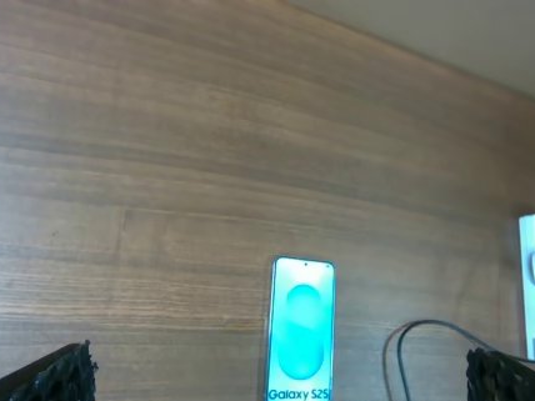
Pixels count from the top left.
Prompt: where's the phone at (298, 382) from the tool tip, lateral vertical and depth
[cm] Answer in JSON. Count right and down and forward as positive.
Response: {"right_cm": 0.8, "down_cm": 23.9, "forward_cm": 21.7}

